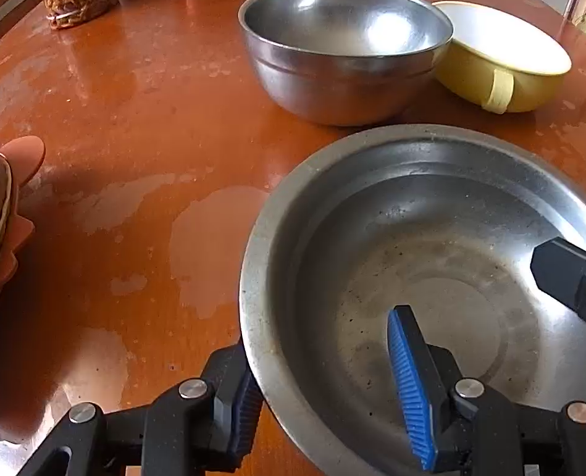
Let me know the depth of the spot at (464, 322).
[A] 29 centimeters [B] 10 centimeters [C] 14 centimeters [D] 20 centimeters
[C] 14 centimeters
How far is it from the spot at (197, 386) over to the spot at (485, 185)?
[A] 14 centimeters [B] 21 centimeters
[A] 14 centimeters
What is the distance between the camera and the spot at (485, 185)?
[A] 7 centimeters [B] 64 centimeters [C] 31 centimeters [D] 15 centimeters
[D] 15 centimeters
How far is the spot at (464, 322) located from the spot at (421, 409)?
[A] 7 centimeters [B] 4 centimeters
[A] 7 centimeters
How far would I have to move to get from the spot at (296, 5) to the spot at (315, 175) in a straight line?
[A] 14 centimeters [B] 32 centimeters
[A] 14 centimeters
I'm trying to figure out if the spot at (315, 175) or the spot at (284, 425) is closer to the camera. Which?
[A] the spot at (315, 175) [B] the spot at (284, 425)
[B] the spot at (284, 425)
